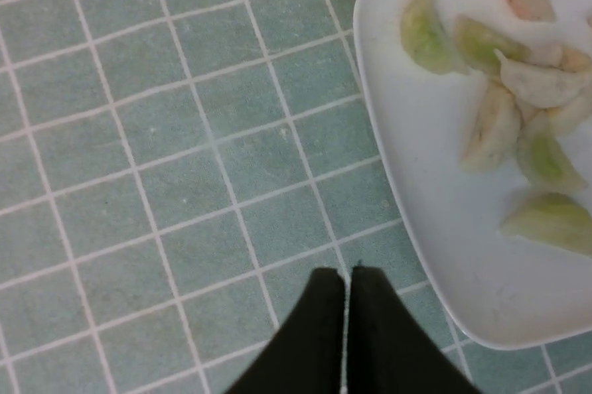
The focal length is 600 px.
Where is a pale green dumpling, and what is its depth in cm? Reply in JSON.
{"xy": [426, 41], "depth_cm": 35.0}
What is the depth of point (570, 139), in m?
0.367
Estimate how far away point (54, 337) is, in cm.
32.9
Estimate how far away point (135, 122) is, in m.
0.350
